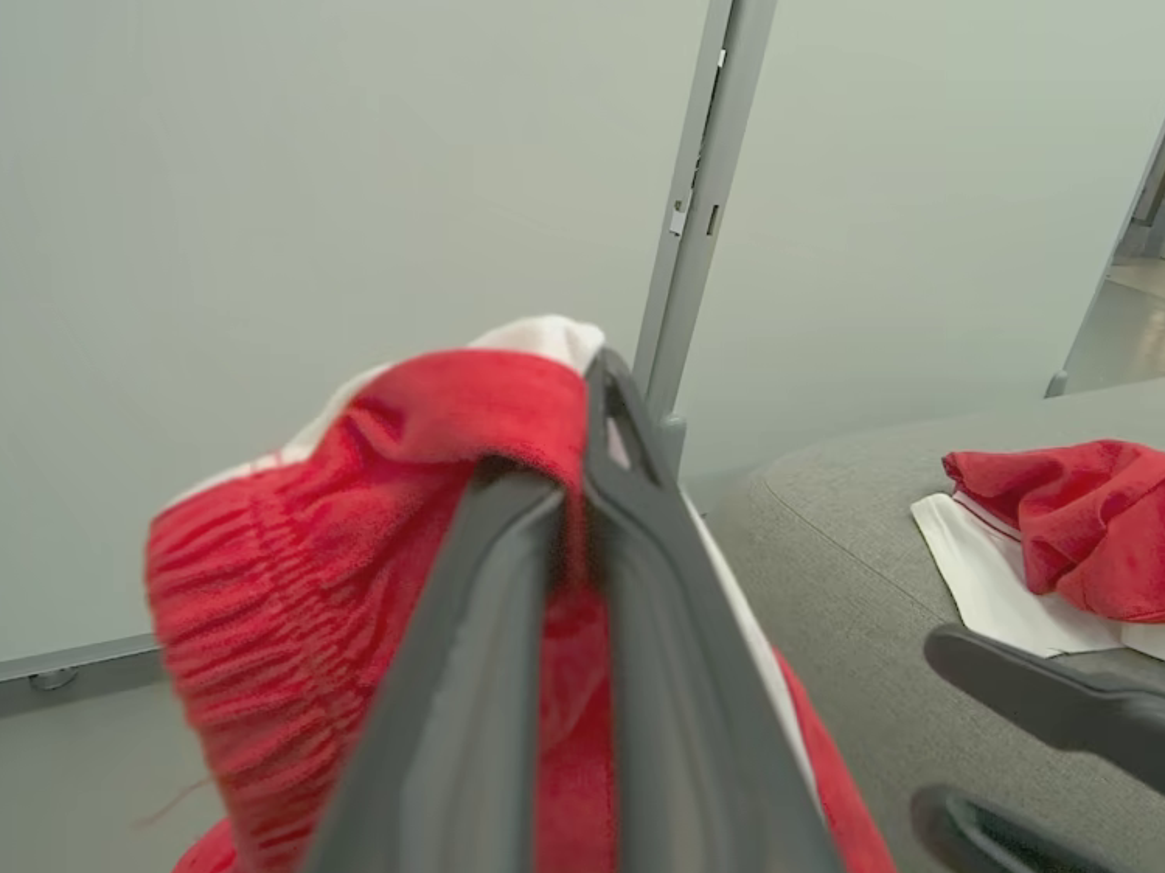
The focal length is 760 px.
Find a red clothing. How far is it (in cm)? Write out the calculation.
Position in the image: (1117, 508)
Edges: (1107, 616), (1141, 445)
Apparent span = √((1141 - 1107)² + (616 - 445)²) = 174 px
Physical span ≈ 10.4 cm
Distance from the camera = focal length · physical span / apparent span = 760 · 10.4 / 174 = 45.4 cm
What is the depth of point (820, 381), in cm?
102.8
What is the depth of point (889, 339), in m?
1.071
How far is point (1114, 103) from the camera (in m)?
1.126
